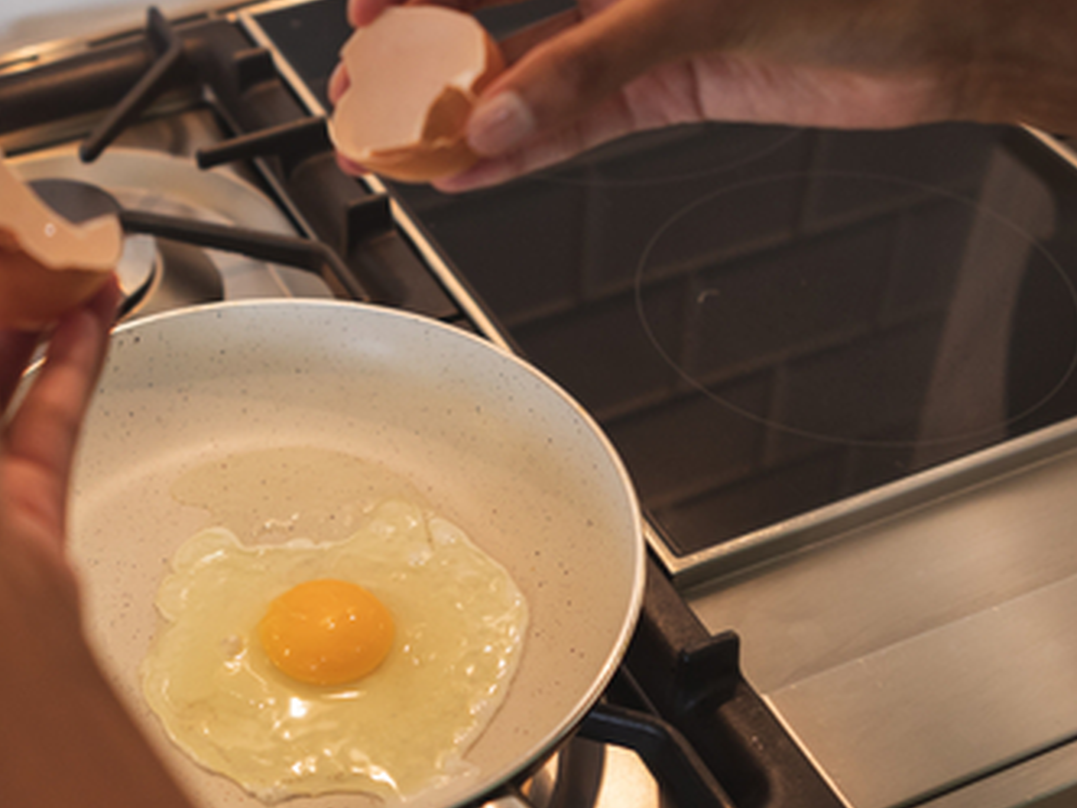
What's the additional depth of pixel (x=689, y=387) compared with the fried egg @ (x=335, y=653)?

roughly 104 mm

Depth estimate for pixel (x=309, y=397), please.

roughly 662 mm

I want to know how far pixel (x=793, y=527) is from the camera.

roughly 615 mm

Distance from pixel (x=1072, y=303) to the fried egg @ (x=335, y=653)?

roughly 324 mm

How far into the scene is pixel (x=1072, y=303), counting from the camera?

roughly 695 mm

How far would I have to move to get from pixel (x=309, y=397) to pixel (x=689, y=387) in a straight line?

roughly 136 mm

